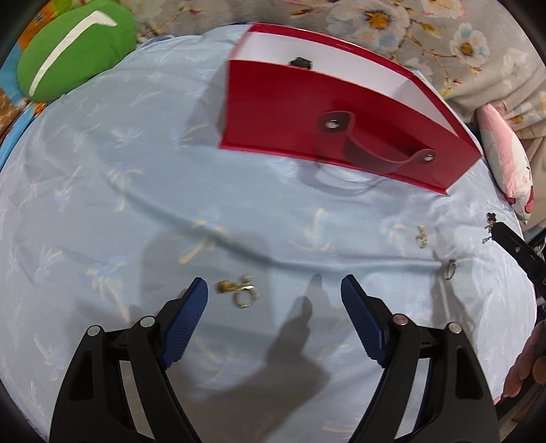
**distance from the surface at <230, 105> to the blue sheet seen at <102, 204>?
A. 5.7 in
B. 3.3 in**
A

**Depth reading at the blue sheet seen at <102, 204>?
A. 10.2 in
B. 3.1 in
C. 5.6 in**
C

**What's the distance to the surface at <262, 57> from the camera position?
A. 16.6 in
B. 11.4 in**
B

